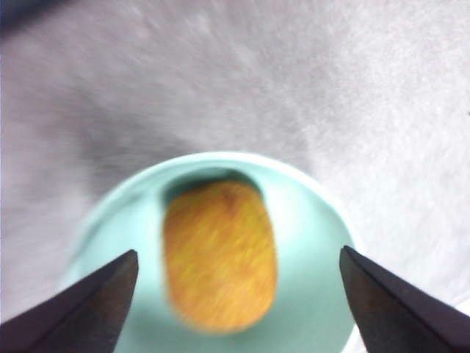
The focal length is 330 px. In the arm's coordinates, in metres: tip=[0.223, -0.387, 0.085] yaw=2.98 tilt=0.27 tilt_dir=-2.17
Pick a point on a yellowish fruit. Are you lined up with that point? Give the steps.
Yellowish fruit: pixel (221, 254)
Spot straight below the gripper: (237, 240)
Gap right in the image: about -0.006 m
Gap up in the image: about -0.005 m
Image right, in the arm's axes = (cos(yaw), sin(yaw)) = (cos(2.98), sin(2.98)) = (-0.987, 0.161)
Image up, in the arm's axes = (-sin(yaw), cos(yaw)) = (-0.161, -0.987)
Move = gap right * image right + gap up * image up = -0.006 * (-0.987, 0.161) + (-0.005) * (-0.161, -0.987) = (0.007, 0.004) m
Target = tip + move = (0.223, -0.387) + (0.007, 0.004) = (0.230, -0.383) m
Length of the move = sqrt(0.007^2 + 0.004^2) = 0.008 m
Lined up (within 0.02 m)? 0.008 < 0.02, so yes
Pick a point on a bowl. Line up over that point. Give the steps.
Bowl: pixel (316, 295)
Spot straight below the gripper: (237, 240)
Gap right in the image: about 0.050 m
Gap up in the image: about -0.048 m
Image right, in the arm's axes = (cos(yaw), sin(yaw)) = (cos(2.98), sin(2.98)) = (-0.987, 0.161)
Image up, in the arm's axes = (-sin(yaw), cos(yaw)) = (-0.161, -0.987)
Move = gap right * image right + gap up * image up = 0.050 * (-0.987, 0.161) + (-0.048) * (-0.161, -0.987) = (-0.042, 0.055) m
Target = tip + move = (0.223, -0.387) + (-0.042, 0.055) = (0.181, -0.332) m
Length of the move = sqrt((-0.042)^2 + 0.055^2) = 0.069 m
Already lined up (within 0.02 m)? 0.069 >= 0.02, so no
